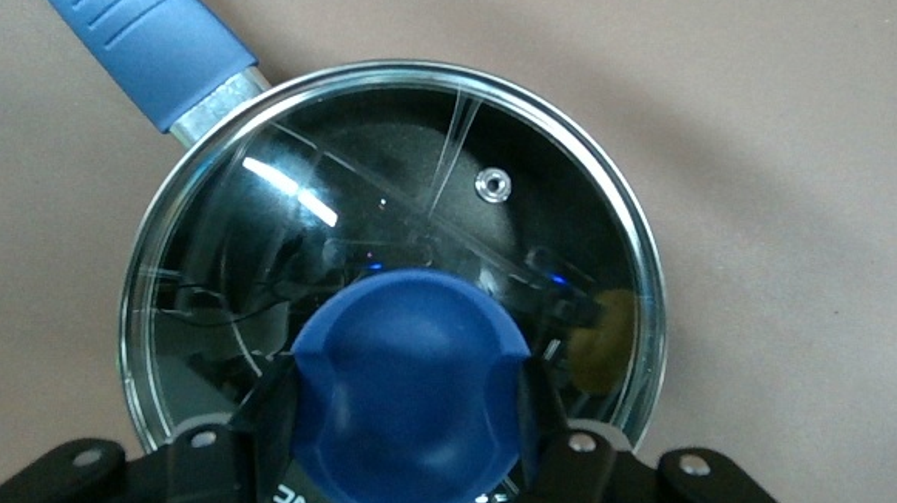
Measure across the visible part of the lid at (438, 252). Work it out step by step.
Actual size ≈ 15.2 cm
Edge pixels: (133, 257), (654, 250)
Size in the image = sqrt((654 - 133)^2 + (257 - 250)^2) = 521 px
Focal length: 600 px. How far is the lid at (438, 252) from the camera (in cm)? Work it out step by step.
Depth = focal length * actual size / size in the image = 600 * 15.2 / 521 = 17.5 cm
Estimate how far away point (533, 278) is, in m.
0.184
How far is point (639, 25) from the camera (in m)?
0.281
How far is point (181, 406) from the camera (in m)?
0.178
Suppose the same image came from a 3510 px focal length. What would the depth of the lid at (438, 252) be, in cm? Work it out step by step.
Depth = focal length * actual size / size in the image = 3510 * 15.2 / 521 = 102.4 cm
